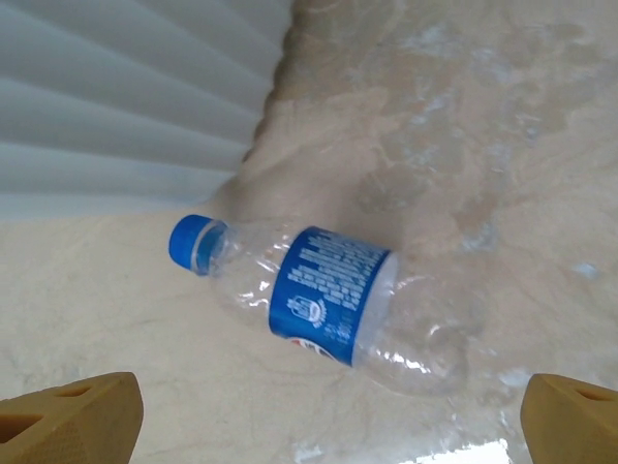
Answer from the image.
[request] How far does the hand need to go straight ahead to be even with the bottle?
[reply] About 7.2 cm
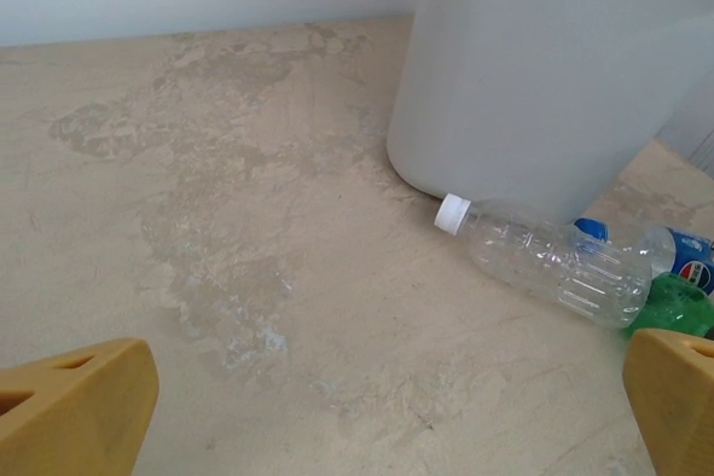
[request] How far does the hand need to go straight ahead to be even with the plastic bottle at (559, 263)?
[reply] About 22.8 cm
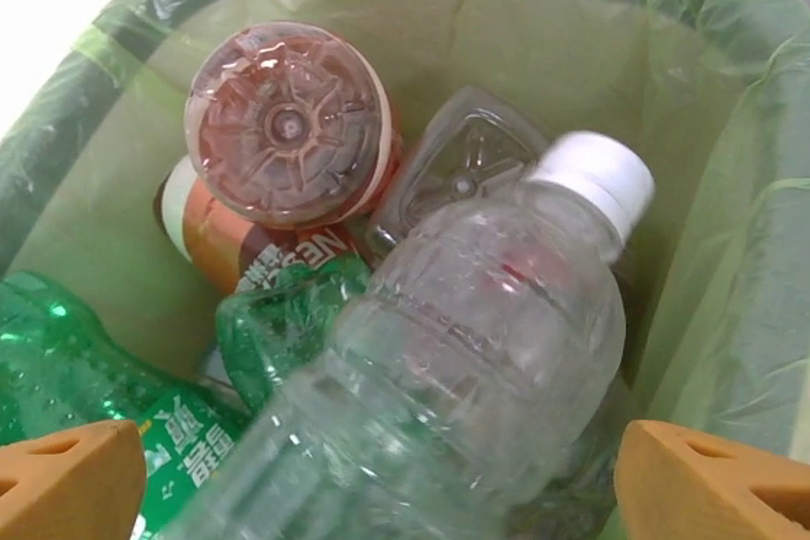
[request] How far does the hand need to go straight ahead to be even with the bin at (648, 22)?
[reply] About 10.8 cm
